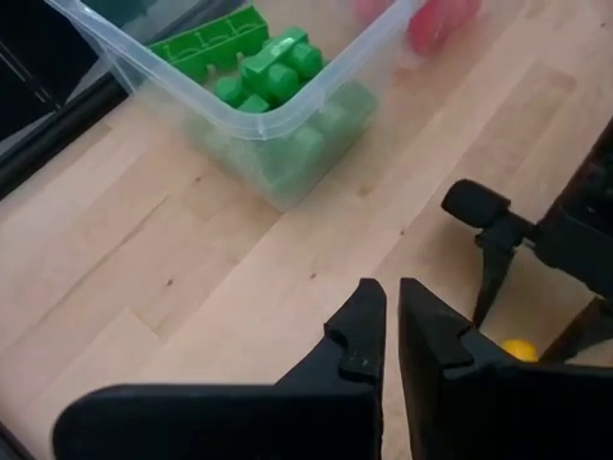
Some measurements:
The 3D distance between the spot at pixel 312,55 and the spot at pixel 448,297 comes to 23.8 centimetres.
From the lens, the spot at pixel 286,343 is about 32.1 centimetres away.
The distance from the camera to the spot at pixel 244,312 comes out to 33.3 centimetres.
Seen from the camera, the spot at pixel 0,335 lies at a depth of 33.9 centimetres.
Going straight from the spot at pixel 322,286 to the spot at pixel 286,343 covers 5.2 centimetres.
